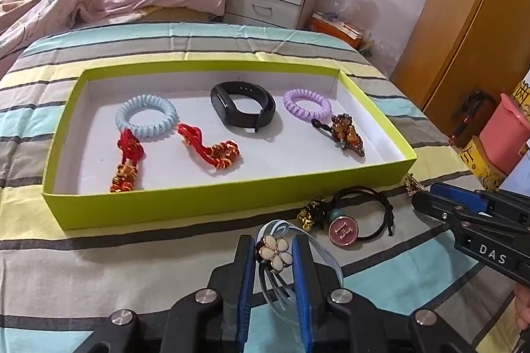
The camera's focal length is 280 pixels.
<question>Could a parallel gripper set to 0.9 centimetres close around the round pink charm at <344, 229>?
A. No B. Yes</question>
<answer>A</answer>
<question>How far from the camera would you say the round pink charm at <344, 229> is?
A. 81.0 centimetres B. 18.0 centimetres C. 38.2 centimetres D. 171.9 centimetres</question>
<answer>B</answer>
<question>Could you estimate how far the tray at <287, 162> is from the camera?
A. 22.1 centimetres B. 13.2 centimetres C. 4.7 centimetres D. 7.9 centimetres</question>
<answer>A</answer>
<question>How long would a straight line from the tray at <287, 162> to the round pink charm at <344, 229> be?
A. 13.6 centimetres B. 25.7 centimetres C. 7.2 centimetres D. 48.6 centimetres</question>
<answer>C</answer>
